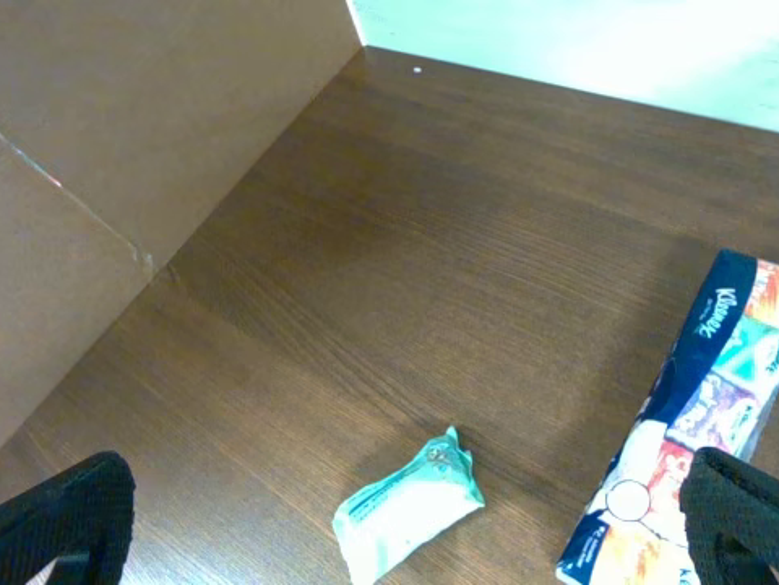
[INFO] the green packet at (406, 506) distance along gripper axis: 197 mm
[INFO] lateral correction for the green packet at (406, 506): Left
